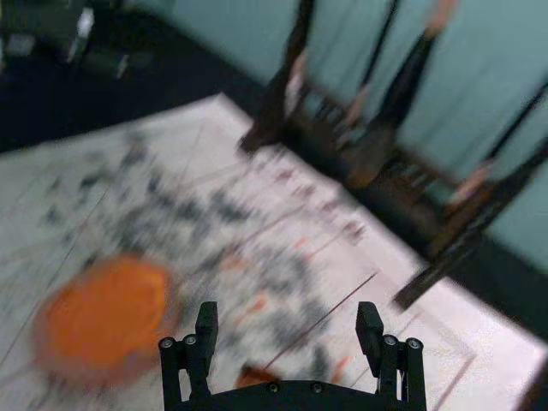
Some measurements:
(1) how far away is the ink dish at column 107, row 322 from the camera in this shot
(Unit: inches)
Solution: 9.5 inches
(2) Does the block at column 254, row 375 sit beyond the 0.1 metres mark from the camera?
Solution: yep
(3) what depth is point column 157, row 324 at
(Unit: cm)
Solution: 24.4 centimetres
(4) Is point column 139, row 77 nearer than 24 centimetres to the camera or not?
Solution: nope
